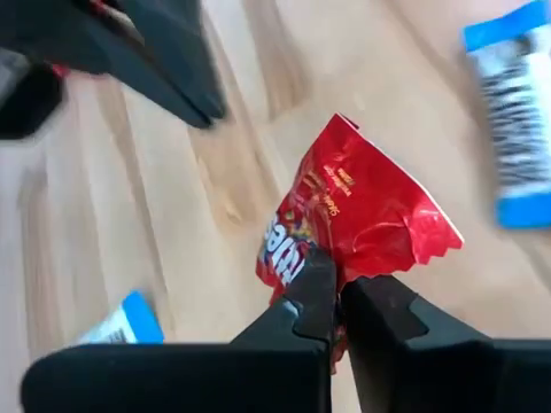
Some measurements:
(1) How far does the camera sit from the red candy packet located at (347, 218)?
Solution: Depth: 4.2 inches.
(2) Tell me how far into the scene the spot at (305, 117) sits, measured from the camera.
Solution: Estimated at 8.1 inches.
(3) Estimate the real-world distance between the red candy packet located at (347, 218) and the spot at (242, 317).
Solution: approx 4.3 inches
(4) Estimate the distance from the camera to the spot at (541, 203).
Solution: Somewhere near 5.2 inches.
